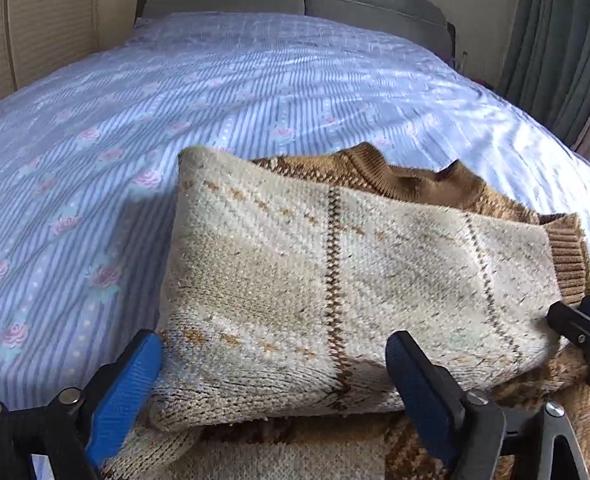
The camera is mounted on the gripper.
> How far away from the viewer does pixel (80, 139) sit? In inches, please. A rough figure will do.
Around 10 inches.
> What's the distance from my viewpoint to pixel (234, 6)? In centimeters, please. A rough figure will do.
Somewhere near 127 centimeters.
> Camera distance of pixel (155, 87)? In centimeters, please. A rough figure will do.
It's 38 centimeters away.
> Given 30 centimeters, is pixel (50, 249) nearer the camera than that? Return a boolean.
True
